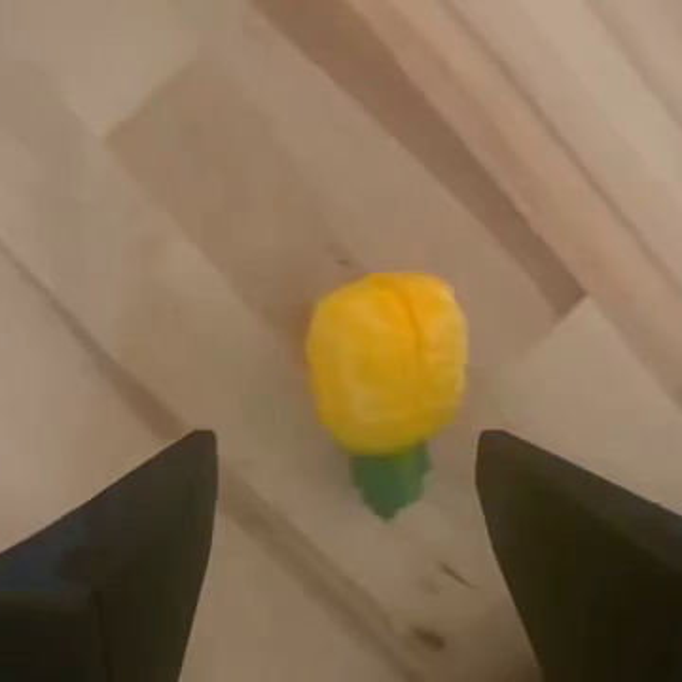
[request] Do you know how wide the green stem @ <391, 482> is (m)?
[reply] 0.020 metres.
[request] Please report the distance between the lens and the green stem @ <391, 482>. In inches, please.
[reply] 7.6 inches.
